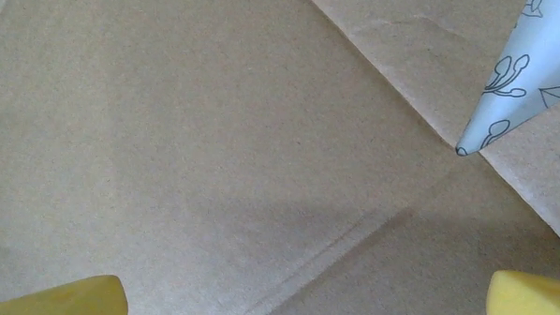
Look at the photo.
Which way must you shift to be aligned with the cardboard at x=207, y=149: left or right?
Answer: left
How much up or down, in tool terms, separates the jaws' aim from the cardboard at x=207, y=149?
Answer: up: 1.8 cm
